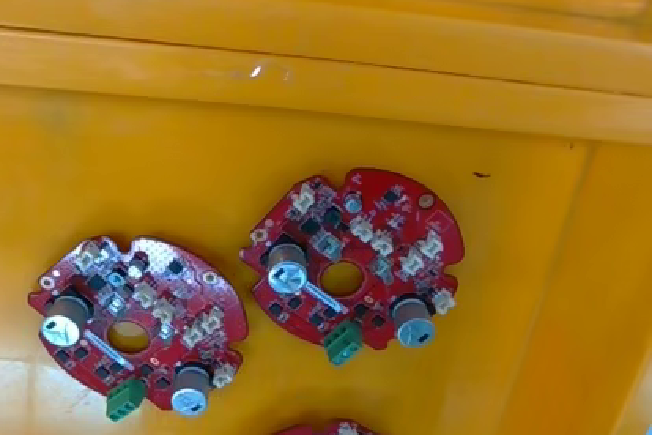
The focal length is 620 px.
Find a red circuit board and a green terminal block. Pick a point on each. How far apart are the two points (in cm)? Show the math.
Red circuit board: pixel (140, 284), depth ≈ 25.7 cm
Green terminal block: pixel (123, 399), depth ≈ 27.7 cm
Gap across the image ≈ 5.5 cm
Depth gap = 27.7 - 25.7 = 2.0 cm
Distance = √(gap across the image² + depth gap²) = √(5.5² + 2.0²) = 5.9 cm
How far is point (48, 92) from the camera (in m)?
0.235
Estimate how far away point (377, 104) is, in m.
0.184
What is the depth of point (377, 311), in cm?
28.1
